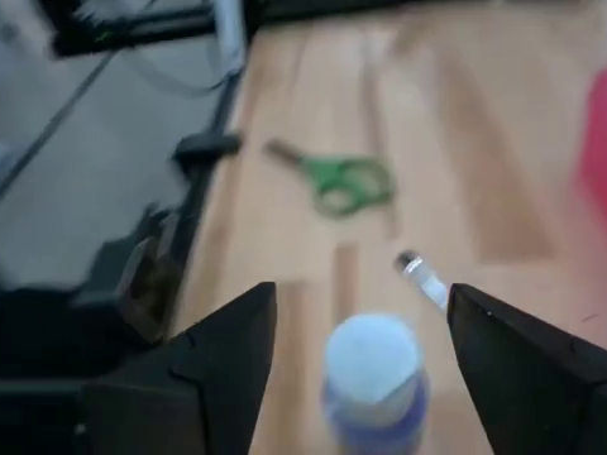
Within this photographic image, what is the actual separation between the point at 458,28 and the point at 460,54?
0.196 ft

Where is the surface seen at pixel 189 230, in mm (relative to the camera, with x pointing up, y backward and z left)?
(-2, -304, 82)

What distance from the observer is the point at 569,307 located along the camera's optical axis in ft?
0.69

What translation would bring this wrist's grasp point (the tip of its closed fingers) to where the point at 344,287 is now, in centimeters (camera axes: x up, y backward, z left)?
(-1.7, -13.7, -0.8)

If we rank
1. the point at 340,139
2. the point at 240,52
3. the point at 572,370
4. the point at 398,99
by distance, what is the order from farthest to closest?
the point at 240,52 → the point at 398,99 → the point at 340,139 → the point at 572,370

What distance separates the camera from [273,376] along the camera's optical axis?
21.7 centimetres

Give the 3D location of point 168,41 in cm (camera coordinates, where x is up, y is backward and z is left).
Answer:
(25.1, -56.3, 18.0)

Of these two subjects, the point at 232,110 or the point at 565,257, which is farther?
the point at 232,110

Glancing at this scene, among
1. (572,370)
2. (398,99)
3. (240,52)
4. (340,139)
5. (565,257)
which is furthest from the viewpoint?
(240,52)

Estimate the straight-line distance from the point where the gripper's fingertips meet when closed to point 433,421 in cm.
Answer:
11.4

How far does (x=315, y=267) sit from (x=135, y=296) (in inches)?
4.10

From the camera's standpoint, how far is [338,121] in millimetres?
363

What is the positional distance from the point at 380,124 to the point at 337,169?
7.0cm

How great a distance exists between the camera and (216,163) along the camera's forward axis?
354mm

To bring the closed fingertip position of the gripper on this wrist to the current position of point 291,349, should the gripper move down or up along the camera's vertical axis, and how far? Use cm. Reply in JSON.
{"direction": "down", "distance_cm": 4.8}

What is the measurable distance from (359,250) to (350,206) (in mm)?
39

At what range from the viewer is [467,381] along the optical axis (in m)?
0.09

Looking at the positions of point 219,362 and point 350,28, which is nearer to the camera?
point 219,362

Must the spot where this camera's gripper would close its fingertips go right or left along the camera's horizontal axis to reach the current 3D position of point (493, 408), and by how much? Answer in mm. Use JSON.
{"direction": "right", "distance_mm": 22}

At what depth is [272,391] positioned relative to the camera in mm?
212

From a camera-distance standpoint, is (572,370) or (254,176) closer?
(572,370)

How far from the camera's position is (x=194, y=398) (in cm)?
5.8

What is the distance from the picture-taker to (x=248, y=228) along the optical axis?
29.5 centimetres

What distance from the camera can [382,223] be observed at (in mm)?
275

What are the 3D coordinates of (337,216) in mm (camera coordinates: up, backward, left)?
(7, -287, -24)

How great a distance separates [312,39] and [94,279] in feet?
1.27

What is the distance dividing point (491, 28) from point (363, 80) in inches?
6.28
